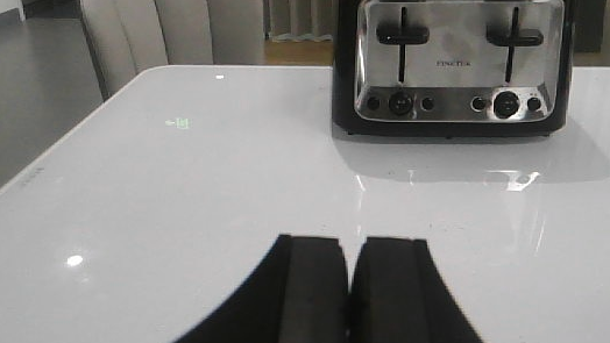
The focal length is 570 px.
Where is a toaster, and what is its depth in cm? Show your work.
Pixel: (453, 45)
Edges: (334, 44), (570, 49)
Size in pixels = sqrt((570 - 334)^2 + (49 - 44)^2) = 236 px
Real size ≈ 25.2 cm
Distance from the camera = focal length * real size / size in pixels = 570 * 25.2 / 236 = 60.9 cm
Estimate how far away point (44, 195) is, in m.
0.535
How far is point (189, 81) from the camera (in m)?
0.853
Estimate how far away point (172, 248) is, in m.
0.457
